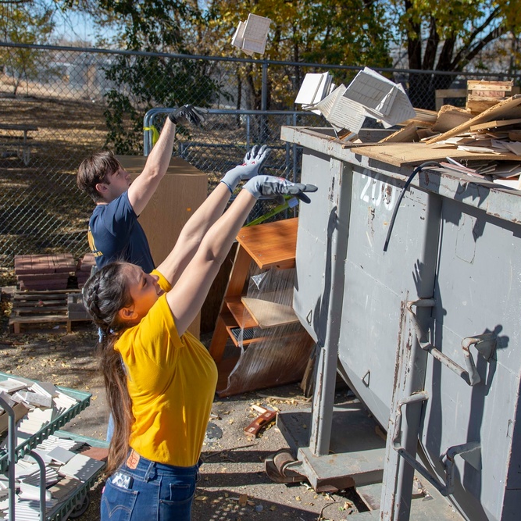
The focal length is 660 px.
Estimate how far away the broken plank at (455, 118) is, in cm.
320.1
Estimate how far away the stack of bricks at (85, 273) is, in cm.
641.4
